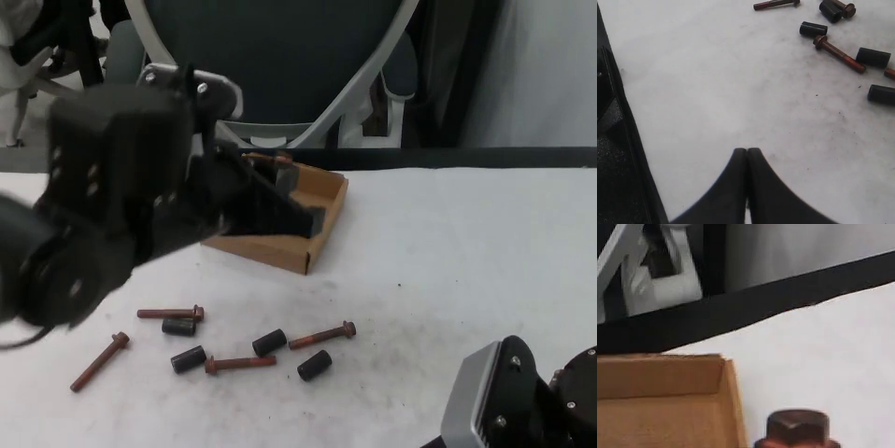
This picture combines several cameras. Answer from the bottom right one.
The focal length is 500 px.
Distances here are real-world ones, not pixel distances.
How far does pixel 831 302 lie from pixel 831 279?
0.048 metres

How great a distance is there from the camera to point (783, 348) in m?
0.465

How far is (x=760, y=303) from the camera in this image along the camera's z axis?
0.521 m

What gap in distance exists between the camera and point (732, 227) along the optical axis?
1.476 m

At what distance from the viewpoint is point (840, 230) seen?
3.473ft

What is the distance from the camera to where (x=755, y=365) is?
17.53 inches

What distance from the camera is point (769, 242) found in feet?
4.349

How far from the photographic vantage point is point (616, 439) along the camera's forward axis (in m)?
0.373

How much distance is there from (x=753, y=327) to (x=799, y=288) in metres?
0.091

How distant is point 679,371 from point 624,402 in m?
0.050

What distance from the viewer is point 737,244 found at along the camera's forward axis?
1477mm

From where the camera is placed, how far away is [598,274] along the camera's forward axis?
0.695 m

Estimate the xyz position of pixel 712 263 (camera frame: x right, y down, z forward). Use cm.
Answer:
(-10.2, -22.0, 155.6)

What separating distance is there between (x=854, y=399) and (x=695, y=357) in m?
0.139

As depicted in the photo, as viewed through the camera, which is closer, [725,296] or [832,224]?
[725,296]

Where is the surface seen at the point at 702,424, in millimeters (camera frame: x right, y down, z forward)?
(-33, 68, 388)

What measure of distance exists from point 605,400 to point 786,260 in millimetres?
942

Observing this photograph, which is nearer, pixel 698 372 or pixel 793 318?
pixel 698 372

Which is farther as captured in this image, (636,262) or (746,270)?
(746,270)

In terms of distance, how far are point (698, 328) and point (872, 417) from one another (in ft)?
0.604

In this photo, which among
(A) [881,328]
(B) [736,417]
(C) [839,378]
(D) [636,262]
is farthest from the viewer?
(D) [636,262]

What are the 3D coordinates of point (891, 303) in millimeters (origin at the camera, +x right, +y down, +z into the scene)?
(159, -36, 537)

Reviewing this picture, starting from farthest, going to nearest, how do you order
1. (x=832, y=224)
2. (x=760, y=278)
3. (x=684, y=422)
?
(x=760, y=278)
(x=832, y=224)
(x=684, y=422)
